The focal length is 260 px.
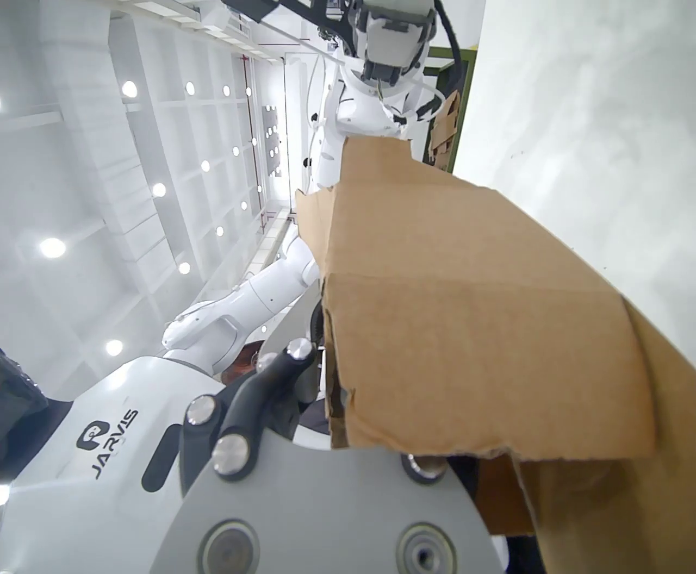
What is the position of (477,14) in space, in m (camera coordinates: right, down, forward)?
(0.841, -1.547, 1.374)

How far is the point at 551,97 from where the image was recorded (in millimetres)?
277

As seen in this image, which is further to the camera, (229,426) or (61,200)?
(61,200)

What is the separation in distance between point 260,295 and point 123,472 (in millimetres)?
287

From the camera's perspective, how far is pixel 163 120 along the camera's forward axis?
4.62 metres

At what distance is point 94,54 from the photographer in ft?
10.97

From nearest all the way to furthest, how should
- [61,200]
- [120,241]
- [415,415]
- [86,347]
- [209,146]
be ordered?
[415,415], [61,200], [86,347], [120,241], [209,146]

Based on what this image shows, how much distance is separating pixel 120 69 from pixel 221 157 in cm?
238.2

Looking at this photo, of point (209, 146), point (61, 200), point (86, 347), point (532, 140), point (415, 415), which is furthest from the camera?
point (209, 146)

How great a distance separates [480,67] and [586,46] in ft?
0.78

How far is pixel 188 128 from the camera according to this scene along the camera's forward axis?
512.9 cm

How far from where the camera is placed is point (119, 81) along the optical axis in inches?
152.18

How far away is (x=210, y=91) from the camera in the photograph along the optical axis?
5540mm

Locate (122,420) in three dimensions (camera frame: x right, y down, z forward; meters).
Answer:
(-0.240, 0.163, 0.276)

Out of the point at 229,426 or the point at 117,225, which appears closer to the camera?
the point at 229,426

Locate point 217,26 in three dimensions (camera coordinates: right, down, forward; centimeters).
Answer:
(-234.4, -495.3, 478.9)

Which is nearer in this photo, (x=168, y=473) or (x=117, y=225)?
(x=168, y=473)

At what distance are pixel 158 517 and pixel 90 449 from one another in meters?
0.10

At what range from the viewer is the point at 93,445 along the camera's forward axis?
0.25 metres

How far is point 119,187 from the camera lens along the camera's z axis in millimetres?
3954

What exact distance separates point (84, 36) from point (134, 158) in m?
1.75

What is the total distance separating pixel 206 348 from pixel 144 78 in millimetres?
5758

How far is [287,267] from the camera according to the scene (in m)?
0.46
